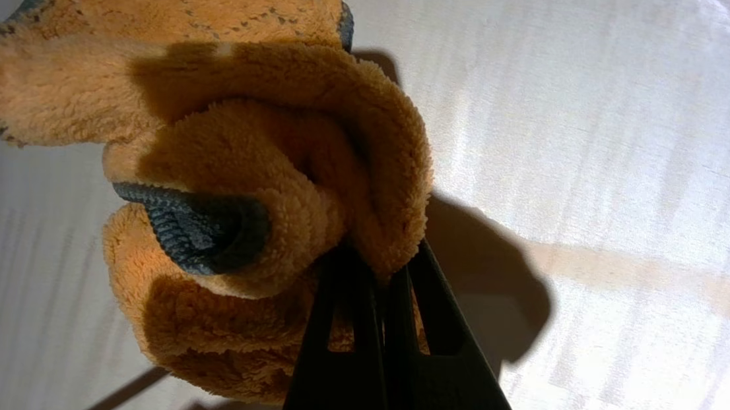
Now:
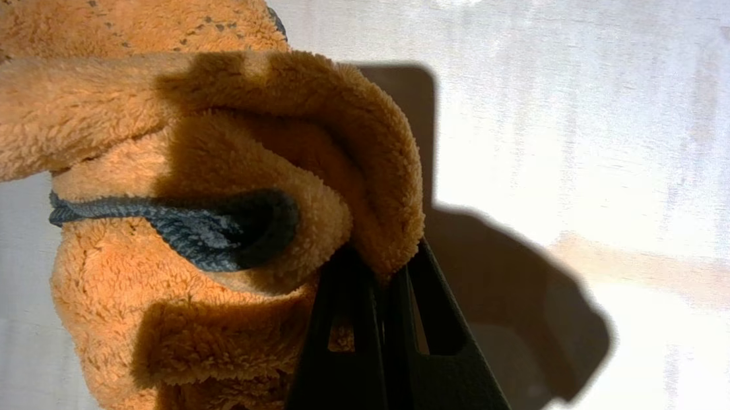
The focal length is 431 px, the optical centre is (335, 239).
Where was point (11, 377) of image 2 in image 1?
hidden
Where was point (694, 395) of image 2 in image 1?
out of view
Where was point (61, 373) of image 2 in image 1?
hidden
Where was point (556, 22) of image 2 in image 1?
out of view
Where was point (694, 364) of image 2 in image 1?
out of view
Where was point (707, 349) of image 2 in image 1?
out of view
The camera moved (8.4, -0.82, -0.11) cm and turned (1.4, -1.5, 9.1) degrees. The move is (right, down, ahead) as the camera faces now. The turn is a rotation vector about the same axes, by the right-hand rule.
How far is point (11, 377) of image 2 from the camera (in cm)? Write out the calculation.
In image 1: hidden, so can't triangulate
Depth ≈ 16.5 cm
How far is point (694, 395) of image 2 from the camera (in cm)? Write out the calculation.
In image 1: out of view, so can't triangulate
Depth ≈ 15.0 cm
